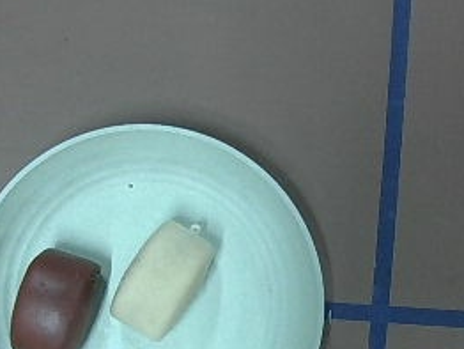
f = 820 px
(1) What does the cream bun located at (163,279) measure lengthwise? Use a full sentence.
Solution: From one end to the other, the cream bun located at (163,279) is roughly 7.1 cm.
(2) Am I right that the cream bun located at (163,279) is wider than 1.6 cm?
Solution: yes
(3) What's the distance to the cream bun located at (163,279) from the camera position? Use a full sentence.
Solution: The scene depth at the cream bun located at (163,279) is 44.7 cm.
